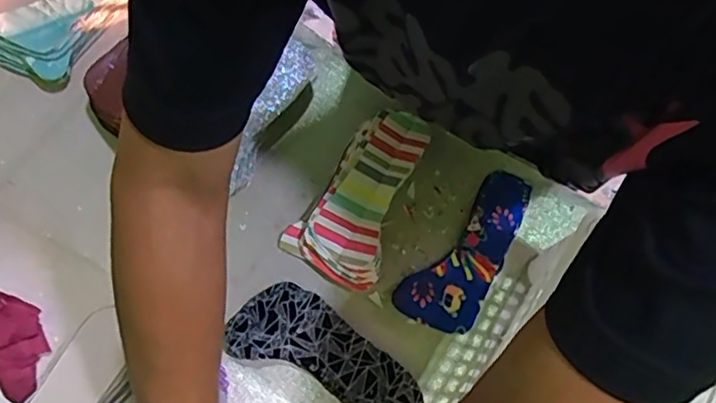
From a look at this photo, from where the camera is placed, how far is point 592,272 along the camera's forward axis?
0.942ft

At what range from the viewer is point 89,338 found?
539 millimetres

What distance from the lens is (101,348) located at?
1.765ft

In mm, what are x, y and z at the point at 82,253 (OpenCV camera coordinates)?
(-267, 50, 590)

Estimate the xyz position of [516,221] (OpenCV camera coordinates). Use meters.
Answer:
(0.160, 0.020, 0.612)

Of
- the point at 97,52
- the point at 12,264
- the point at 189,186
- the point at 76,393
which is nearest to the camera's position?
the point at 189,186

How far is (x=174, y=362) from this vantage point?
0.39 m

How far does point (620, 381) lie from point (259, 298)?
361mm

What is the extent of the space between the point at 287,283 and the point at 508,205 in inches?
9.23

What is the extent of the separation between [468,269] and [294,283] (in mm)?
170

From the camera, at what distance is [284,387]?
556 millimetres

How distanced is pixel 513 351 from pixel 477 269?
0.882 feet

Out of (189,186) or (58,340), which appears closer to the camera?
(189,186)

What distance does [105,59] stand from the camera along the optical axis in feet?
1.95

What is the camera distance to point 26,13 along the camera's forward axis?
0.62 metres

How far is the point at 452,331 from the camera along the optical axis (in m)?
0.57

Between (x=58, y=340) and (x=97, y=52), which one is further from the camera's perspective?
(x=97, y=52)

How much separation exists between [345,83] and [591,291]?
0.43m

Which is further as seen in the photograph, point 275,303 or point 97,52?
point 97,52

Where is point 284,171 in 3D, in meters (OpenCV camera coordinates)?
(-0.076, -0.031, 0.627)

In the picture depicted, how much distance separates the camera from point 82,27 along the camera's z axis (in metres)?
0.64

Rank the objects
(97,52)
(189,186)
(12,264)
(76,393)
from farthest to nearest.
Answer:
1. (97,52)
2. (12,264)
3. (76,393)
4. (189,186)

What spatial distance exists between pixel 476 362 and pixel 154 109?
1.243 feet
